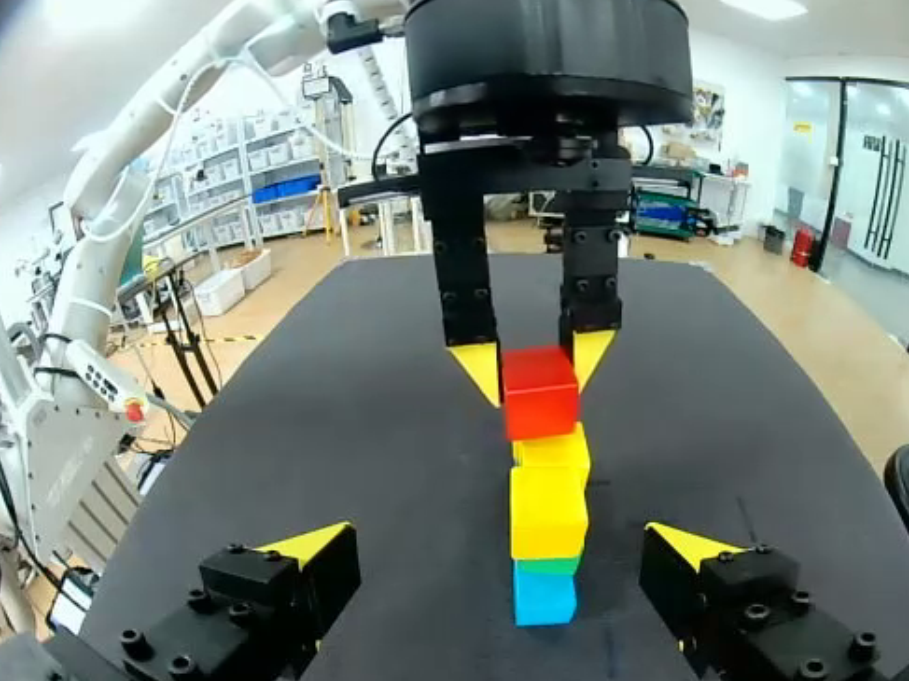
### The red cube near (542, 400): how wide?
1.2 in.

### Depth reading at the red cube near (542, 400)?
6.6 in.

